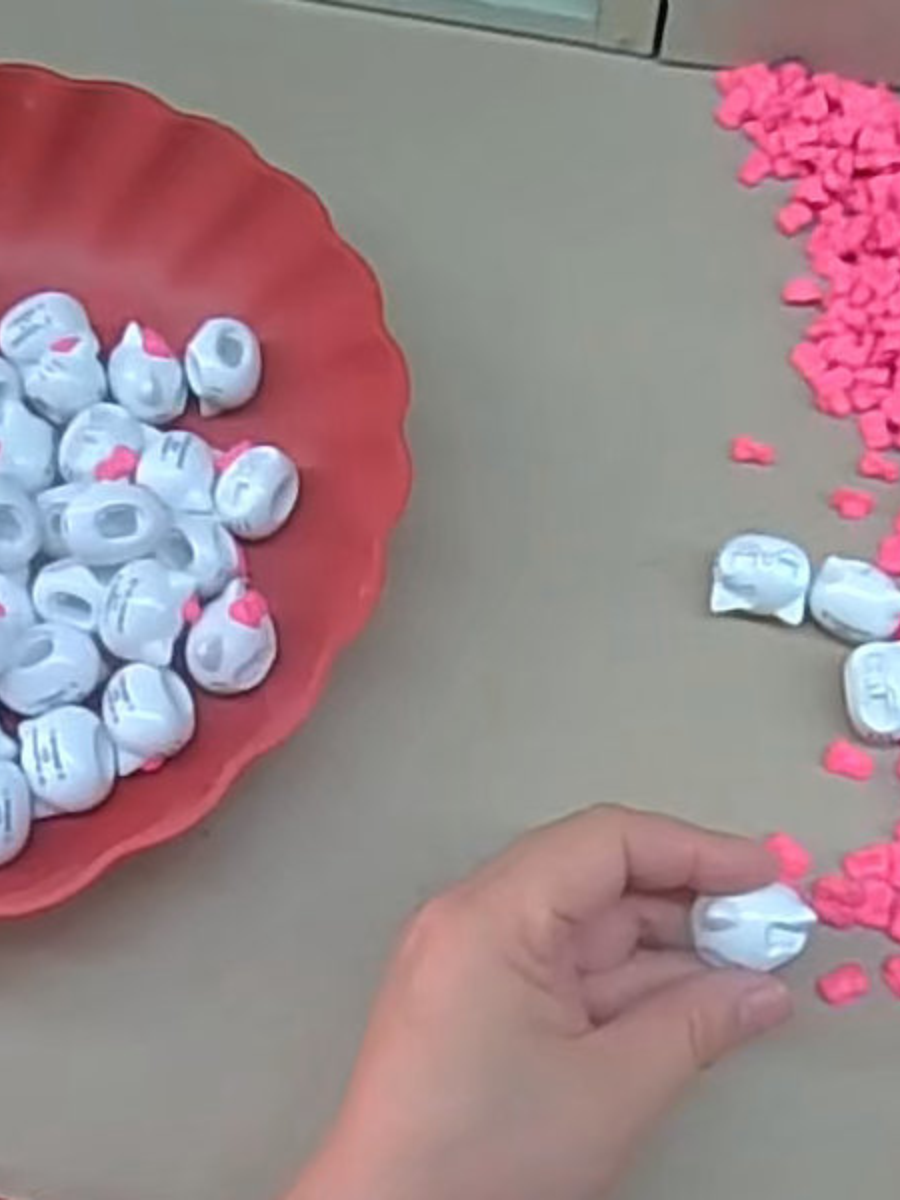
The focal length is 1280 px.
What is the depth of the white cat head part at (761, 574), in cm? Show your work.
Opposite edges: (711, 569), (810, 585)
Real size ≈ 2.8 cm
Size in pixels = √((810 - 711)² + (585 - 569)²) = 100 px
Distance from the camera = focal length × real size / size in pixels = 1280 × 2.8 / 100 = 35.8 cm
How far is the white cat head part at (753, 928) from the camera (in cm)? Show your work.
Opposite edges: (690, 924), (816, 924)
Real size ≈ 2.8 cm
Size in pixels = 816 - 690 = 126 px
Distance from the camera = focal length × real size / size in pixels = 1280 × 2.8 / 126 = 28.4 cm
